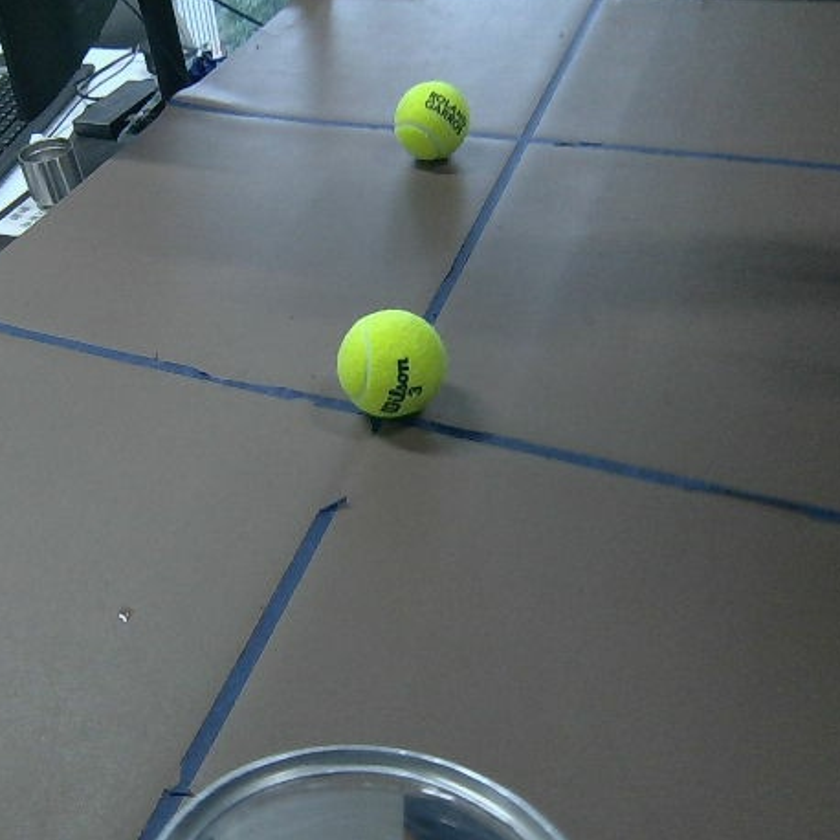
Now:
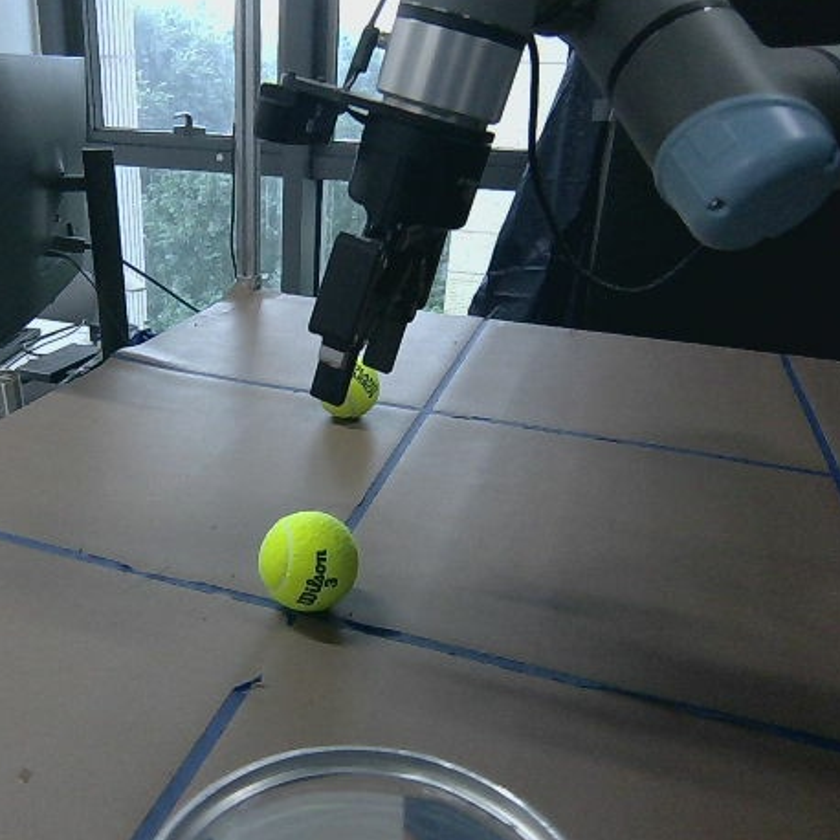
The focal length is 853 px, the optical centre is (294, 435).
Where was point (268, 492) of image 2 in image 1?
[348, 268]
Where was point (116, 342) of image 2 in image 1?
[173, 81]
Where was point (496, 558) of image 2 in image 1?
[601, 333]
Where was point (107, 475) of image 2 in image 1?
[176, 262]
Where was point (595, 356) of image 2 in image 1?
[734, 37]
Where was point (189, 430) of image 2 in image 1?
[259, 194]
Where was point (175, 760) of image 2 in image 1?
[266, 592]
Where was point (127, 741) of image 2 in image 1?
[219, 574]
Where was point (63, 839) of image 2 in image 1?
[167, 678]
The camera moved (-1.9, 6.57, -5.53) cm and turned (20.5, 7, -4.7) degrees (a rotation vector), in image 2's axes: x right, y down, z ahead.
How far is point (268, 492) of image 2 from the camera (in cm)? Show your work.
In image 1: (348, 268)
Lens distortion: small
Without the rotation = (348, 268) rotated by (-20.5, -7, 4.7) degrees = (243, 577)
Shift in y = 577 - 492 = 85 px
Pixels from centre = 577 - 435 = 142 px
Depth = (focal length * move down - pixels from centre * move ahead) / shift = (853 * 6.57 - 142 * (-5.53)) / 85 = (5604.21 - (-785.26)) / 85 = 6389.47 / 85 = 75.2 cm
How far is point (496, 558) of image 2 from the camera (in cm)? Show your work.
In image 1: (601, 333)
Lens distortion: small
Without the rotation = (601, 333) rotated by (-20.5, -7, 4.7) degrees = (488, 662)
Shift in y = 662 - 558 = 104 px
Pixels from centre = 662 - 435 = 227 px
Depth = (focal length * move down - pixels from centre * move ahead) / shift = (853 * 6.57 - 227 * (-5.53)) / 104 = (5604.21 - (-1255.31)) / 104 = 6859.52 / 104 = 66.0 cm
